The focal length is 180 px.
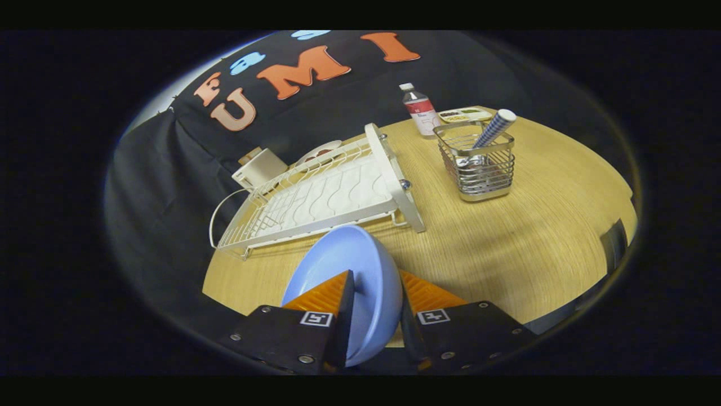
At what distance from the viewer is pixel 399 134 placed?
0.452 metres

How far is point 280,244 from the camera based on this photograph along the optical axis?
359mm

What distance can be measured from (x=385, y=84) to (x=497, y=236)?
2.169 ft

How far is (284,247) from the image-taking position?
347mm

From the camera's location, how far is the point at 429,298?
0.307 ft

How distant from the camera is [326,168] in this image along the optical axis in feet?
1.590

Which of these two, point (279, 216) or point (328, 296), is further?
point (279, 216)

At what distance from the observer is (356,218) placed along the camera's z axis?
231 mm

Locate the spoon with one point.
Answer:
(494,128)

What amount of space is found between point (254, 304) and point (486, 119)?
2.407 ft

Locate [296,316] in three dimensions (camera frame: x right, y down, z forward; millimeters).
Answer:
(-33, 58, 71)

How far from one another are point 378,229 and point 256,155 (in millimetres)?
598

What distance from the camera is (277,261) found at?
12.92 inches

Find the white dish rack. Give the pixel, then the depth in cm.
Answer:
(321,194), 40.6 cm

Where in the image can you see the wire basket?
[479,163]

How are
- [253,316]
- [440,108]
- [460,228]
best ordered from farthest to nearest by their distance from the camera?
[440,108] → [460,228] → [253,316]

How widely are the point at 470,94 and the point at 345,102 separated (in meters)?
0.501

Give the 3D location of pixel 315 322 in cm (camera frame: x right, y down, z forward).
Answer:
(-2.3, 5.9, 6.7)

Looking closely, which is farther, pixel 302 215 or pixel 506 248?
pixel 302 215

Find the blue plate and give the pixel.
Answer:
[343,265]

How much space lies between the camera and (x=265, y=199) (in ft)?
1.726
